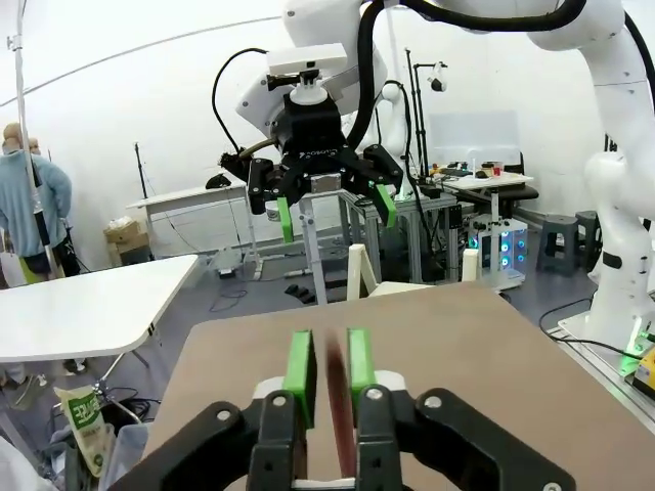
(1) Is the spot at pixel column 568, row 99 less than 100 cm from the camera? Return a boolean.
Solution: false
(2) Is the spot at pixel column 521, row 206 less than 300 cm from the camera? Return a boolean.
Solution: false
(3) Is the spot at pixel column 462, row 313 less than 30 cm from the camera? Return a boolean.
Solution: false
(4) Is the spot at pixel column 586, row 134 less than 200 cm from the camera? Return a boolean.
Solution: false
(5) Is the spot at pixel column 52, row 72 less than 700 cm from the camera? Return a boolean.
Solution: true
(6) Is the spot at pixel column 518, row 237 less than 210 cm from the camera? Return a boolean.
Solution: false
